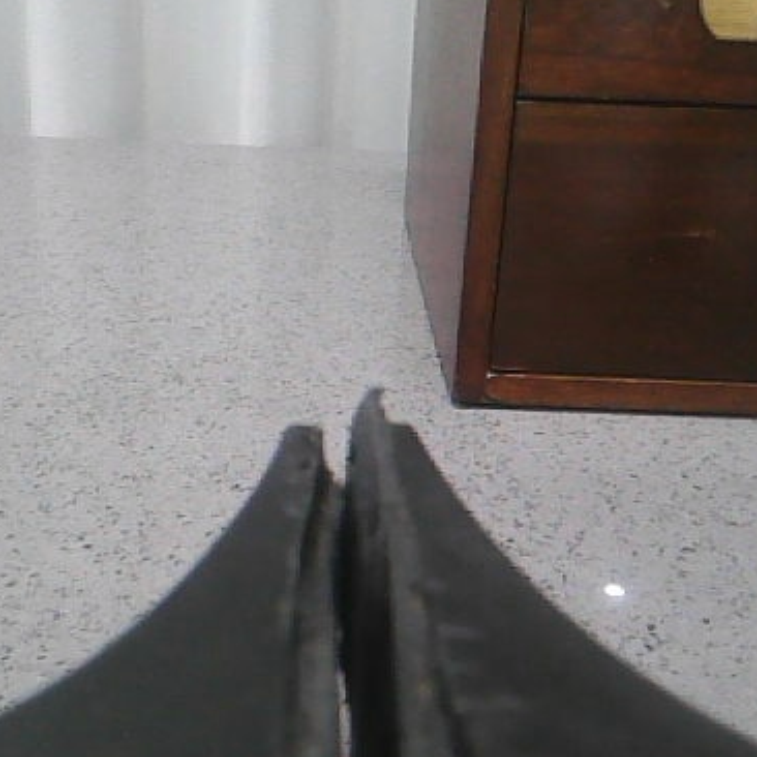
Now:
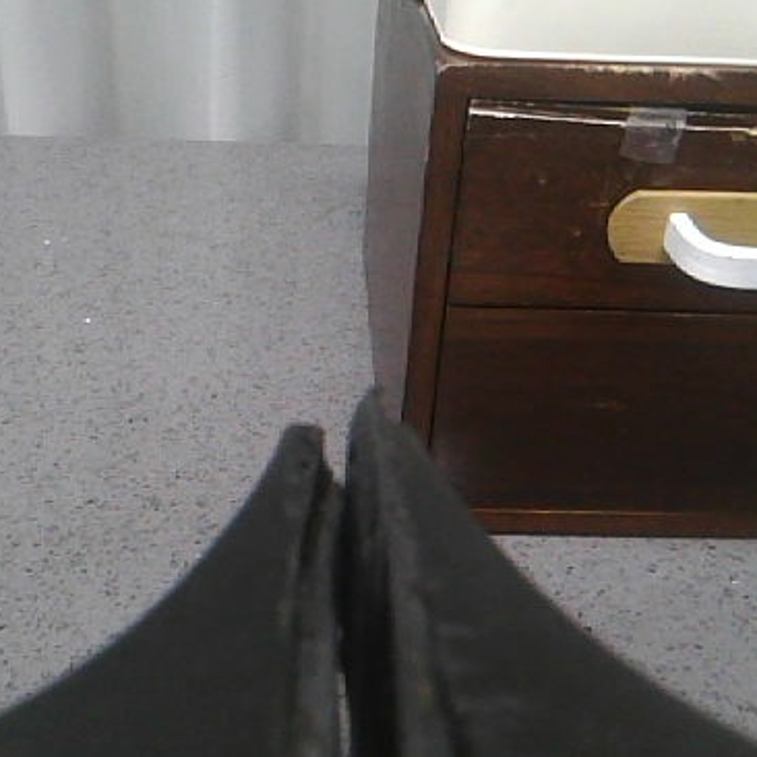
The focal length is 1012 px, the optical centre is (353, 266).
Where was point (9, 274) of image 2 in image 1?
[23, 225]
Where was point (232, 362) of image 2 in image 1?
[263, 287]
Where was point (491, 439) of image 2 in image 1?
[566, 279]
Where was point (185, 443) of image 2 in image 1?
[209, 340]
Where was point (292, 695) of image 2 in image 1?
on the gripper
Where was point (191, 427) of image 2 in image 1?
[216, 329]
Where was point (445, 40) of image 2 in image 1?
out of view
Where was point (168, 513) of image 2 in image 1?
[189, 388]
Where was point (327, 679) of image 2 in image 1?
on the gripper
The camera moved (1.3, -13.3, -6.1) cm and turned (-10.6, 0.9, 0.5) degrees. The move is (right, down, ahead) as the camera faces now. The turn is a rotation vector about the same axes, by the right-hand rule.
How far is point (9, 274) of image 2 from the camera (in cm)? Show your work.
Same point in image 1: (23, 225)
Lens distortion: small
Corrected for the turn = (23, 225) rotated by (10.6, -0.9, -0.5) degrees = (-4, 36)
Shift in y = 36 - 274 = -238 px
Pixels from centre = 36 - 266 = -230 px
Depth = (focal length × move down - pixels from centre × move ahead) / shift = (1012 × (-13.3) - (-230) × (-6.1)) / (-238) = (-13459.6 - 1403) / (-238) = -14862.6 / (-238) = 62.4 cm
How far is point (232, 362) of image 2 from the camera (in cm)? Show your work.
Same point in image 1: (263, 287)
Lens distortion: small
Corrected for the turn = (263, 287) rotated by (10.6, -0.9, -0.5) degrees = (245, 99)
Shift in y = 99 - 362 = -263 px
Pixels from centre = 99 - 266 = -167 px
Depth = (focal length × move down - pixels from centre × move ahead) / shift = (1012 × (-13.3) - (-167) × (-6.1)) / (-263) = (-13459.6 - 1018.7) / (-263) = -14478.3 / (-263) = 55.1 cm
